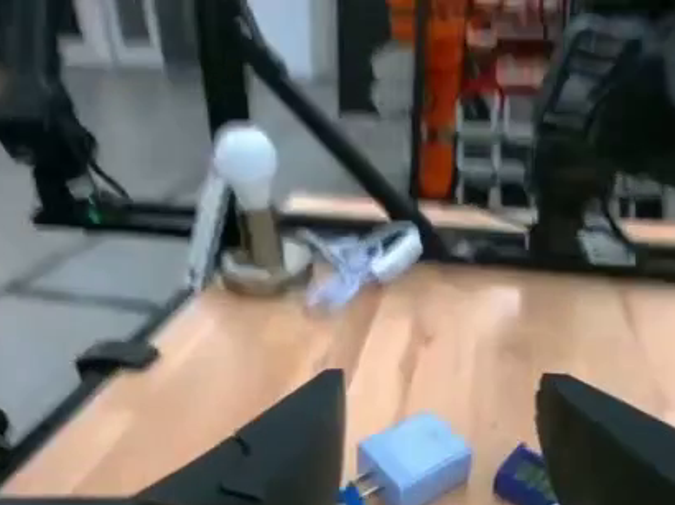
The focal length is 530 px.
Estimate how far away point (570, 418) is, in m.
0.09
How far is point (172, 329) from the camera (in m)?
0.47
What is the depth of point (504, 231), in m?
0.62
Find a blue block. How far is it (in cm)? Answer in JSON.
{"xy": [415, 458], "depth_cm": 30.9}
